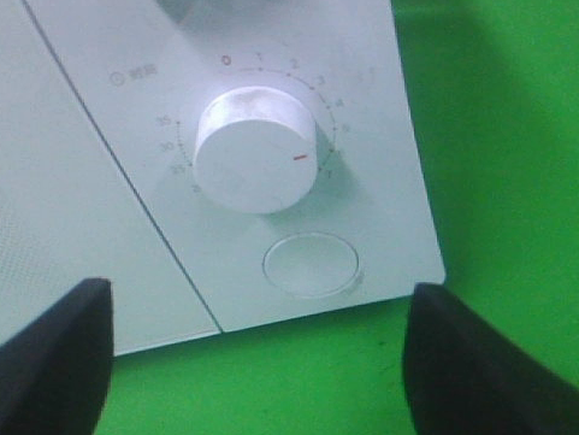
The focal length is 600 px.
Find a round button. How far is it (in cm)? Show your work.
Position in the image: (313, 264)
Edges: (264, 265), (358, 265)
Span in pixels = 358 - 264 = 94 px
True span: about 3.3 cm
Depth = focal length * true span / span in pixels = 600 * 3.3 / 94 = 21.1 cm
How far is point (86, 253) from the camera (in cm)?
21.5
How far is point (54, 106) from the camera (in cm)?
17.8
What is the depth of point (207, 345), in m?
0.261
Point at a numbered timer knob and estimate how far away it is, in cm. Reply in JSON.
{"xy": [256, 134], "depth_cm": 16.4}
